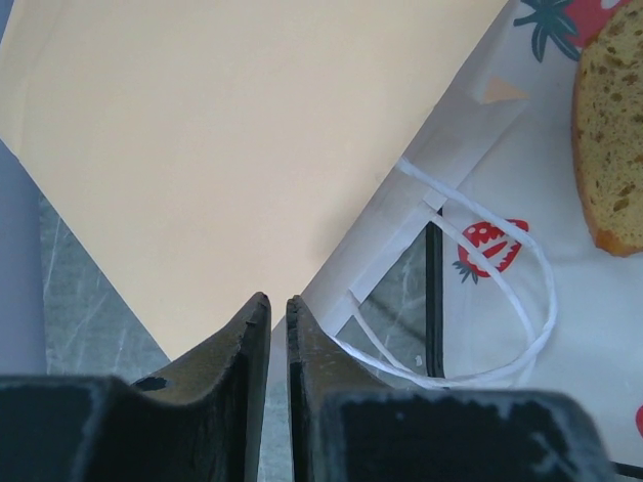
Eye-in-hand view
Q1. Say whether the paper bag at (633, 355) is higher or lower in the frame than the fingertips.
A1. lower

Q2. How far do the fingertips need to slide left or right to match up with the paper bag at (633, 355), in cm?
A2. right by 17.2cm

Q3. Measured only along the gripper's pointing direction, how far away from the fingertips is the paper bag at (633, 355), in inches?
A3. ~0.6in

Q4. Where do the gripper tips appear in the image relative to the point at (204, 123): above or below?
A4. below

